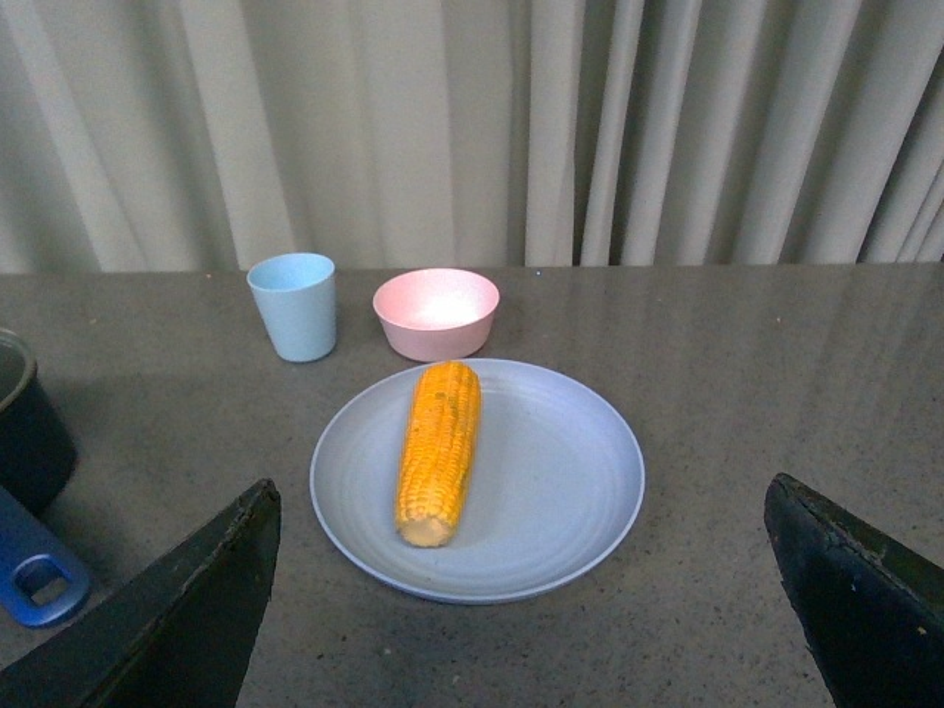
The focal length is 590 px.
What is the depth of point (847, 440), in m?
0.455
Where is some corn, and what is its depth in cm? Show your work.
Position in the image: (438, 450)
Opposite edges: (402, 447), (472, 460)
Apparent size = √((472 - 402)² + (460 - 447)²) = 71 px
True size ≈ 4.7 cm
Depth = focal length · true size / apparent size = 590 · 4.7 / 71 = 39.1 cm
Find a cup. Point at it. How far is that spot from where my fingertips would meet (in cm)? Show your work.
Where the fingertips would meet: at (518, 492), depth ≈ 10.0 cm
Cup: at (294, 306), depth ≈ 50.8 cm
Ahead = object depth - fingertip depth = 50.8 - 10.0 = 40.8 cm
Right of the fingertips ≈ -16.2 cm
Down from the fingertips ≈ -7.0 cm
Straight-line distance = √(ahead² + right² + down²) = √(40.8² + (-16.2)² + (-7.0)²) = 44.5 cm
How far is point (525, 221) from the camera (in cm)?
69.9
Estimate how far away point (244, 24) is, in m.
0.558
